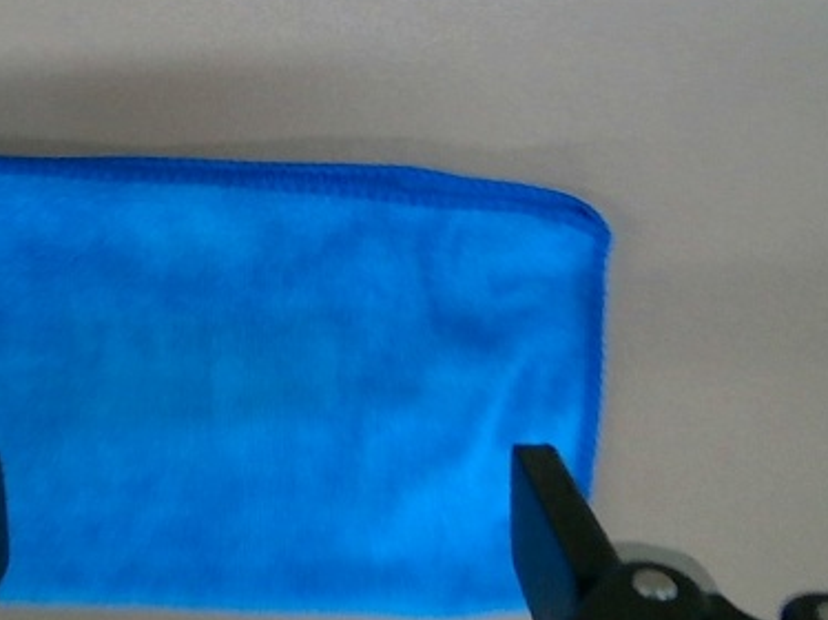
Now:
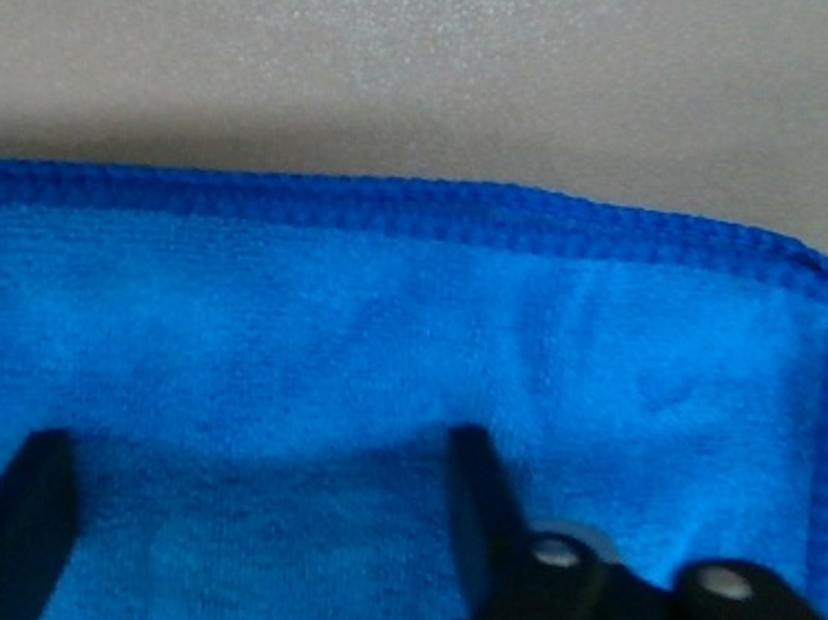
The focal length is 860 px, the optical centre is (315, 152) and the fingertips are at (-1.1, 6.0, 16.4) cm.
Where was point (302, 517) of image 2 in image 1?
[294, 356]
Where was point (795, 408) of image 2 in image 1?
[578, 293]
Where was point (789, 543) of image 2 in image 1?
[577, 370]
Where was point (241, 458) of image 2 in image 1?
[261, 323]
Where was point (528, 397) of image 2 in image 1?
[422, 288]
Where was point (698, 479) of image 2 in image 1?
[524, 333]
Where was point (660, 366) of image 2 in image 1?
[501, 269]
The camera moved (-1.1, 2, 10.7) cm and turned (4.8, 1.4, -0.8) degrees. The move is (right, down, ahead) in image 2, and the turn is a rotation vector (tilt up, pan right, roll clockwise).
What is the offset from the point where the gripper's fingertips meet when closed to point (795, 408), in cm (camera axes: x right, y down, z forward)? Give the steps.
Same point in image 1: (578, 293)
Lens distortion: small
Corrected for the turn = (578, 293) rotated by (-4.8, -1.4, 0.8) degrees = (557, 370)
Shift in x = 557 - 795 = -238 px
Pixels from centre = 557 - 315 = 242 px
Depth = (focal length * move right - pixels from centre * move ahead) / shift = (860 * (-1.1) - 242 * 10.7) / (-238) = (-946 - 2589.4) / (-238) = -3535.4 / (-238) = 14.9 cm
Right of the camera = (x - centre x) * depth / focal length = (795 - 315) * 14.9 / 860 = 8.3 cm
Down from the camera = (y - centre y) * depth / focal length = (408 - 152) * 14.9 / 860 = 4.4 cm
From the fingertips = (right, down, depth) - fingertips = (8.3, 4.4, 14.9) - (-1.1, 6.0, 16.4) = (9.4, -1.6, -1.5) cm
Would closing now pinch that exact spot? no
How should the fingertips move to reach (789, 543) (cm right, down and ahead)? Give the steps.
Same point in image 1: (577, 370)
Lens distortion: small
Corrected for the turn = (577, 370) rotated by (-4.8, -1.4, 0.8) degrees = (557, 450)
Shift in x = 557 - 789 = -232 px
Pixels from centre = 557 - 315 = 242 px
Depth = (focal length * move right - pixels from centre * move ahead) / shift = (860 * (-1.1) - 242 * 10.7) / (-232) = (-946 - 2589.4) / (-232) = -3535.4 / (-232) = 15.2 cm
Right of the camera: about 8.4 cm
Down from the camera: about 7.1 cm
From the fingertips = (right, down, depth) - fingertips = (8.4, 7.1, 15.2) - (-1.1, 6.0, 16.4) = (9.5, 1.1, -1.2) cm
Would closing now pinch that exact spot? no
